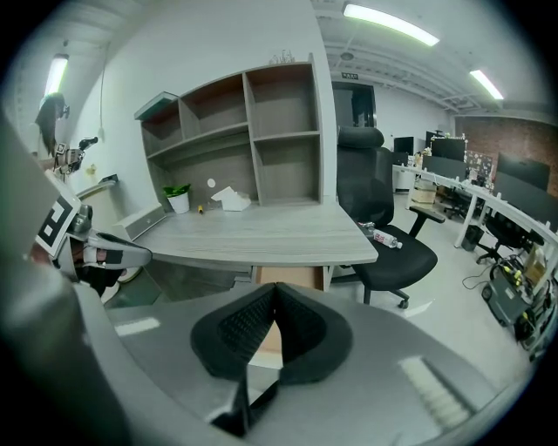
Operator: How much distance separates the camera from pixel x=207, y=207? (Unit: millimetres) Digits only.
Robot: 673
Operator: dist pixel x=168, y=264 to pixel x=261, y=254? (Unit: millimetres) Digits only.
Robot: 766
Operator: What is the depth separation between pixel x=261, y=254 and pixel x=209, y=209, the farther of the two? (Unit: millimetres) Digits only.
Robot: 331
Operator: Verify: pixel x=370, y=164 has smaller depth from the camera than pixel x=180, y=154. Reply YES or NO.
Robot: NO
